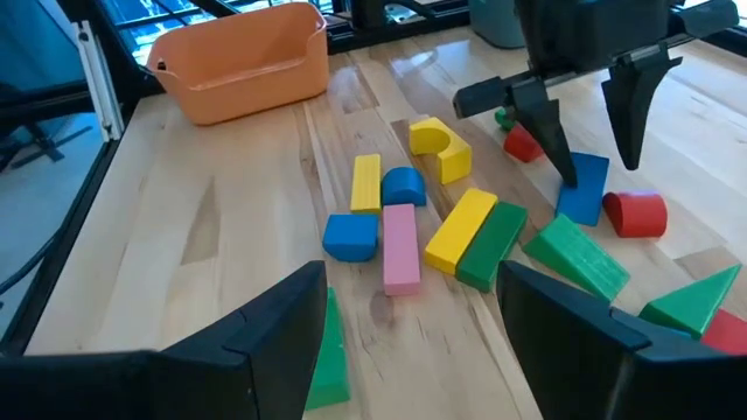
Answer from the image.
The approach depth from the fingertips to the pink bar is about 15.0 cm.
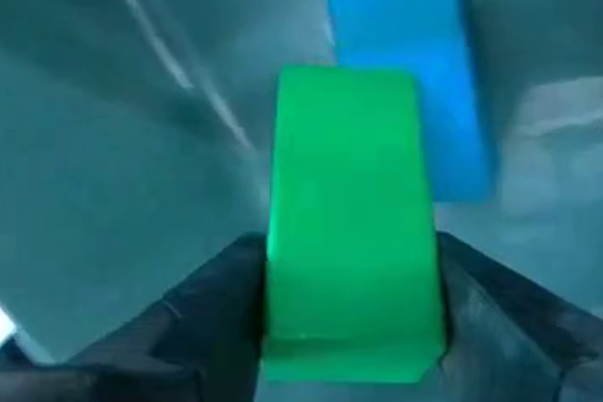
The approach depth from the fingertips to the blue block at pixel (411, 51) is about 2.0 cm.
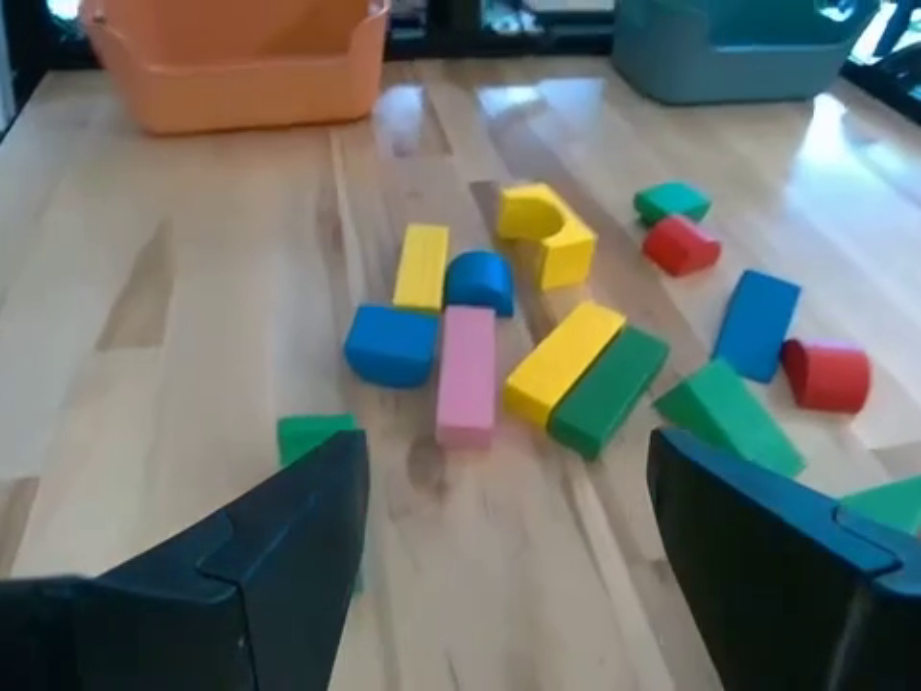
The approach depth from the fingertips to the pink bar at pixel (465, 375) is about 16.3 cm.
